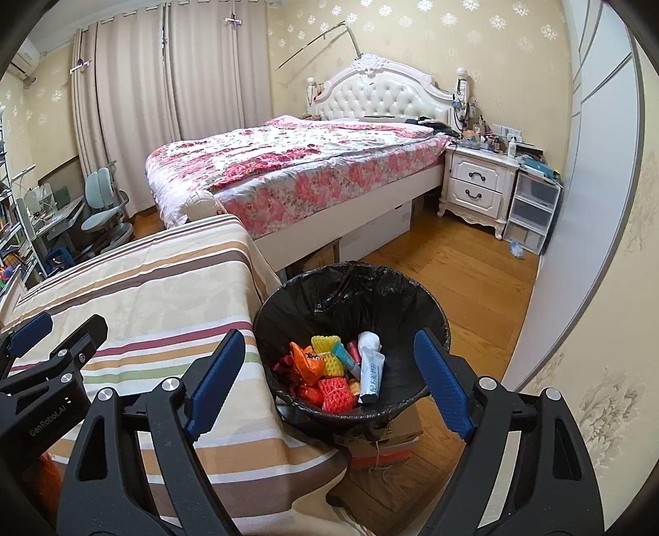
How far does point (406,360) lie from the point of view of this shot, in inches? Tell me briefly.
The depth of point (406,360) is 13.5 inches.

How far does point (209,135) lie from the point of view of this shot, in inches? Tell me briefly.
The depth of point (209,135) is 96.4 inches.

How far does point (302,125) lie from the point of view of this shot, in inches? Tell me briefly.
The depth of point (302,125) is 81.2 inches.

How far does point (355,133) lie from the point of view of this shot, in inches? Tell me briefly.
The depth of point (355,133) is 53.0 inches.

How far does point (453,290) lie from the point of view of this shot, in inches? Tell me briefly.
The depth of point (453,290) is 45.4 inches.

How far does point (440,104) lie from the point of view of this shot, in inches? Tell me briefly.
The depth of point (440,104) is 64.5 inches.

